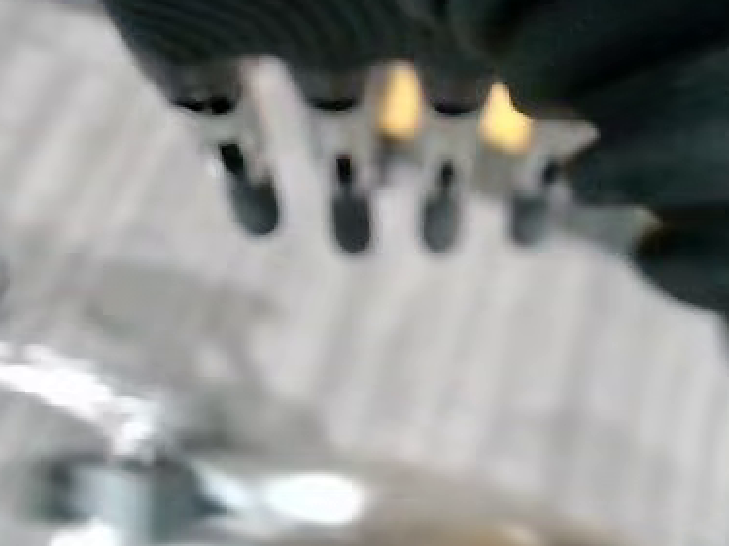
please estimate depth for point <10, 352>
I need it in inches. About 20.0 inches.
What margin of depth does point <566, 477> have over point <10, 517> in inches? About 4.2 inches.
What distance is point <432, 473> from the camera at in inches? About 21.2 inches.
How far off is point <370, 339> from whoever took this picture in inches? About 22.5 inches.
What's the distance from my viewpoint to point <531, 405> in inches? About 23.0 inches.
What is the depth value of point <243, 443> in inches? About 20.2 inches.
